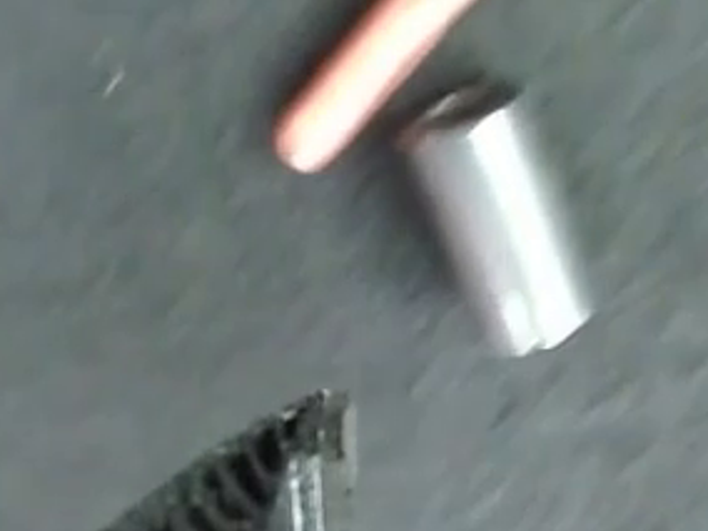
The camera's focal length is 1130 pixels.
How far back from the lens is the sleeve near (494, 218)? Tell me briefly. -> That's 16.8 cm.
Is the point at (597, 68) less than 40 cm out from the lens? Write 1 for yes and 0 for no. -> 1
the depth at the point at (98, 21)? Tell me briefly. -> It's roughly 16.7 cm from the lens.
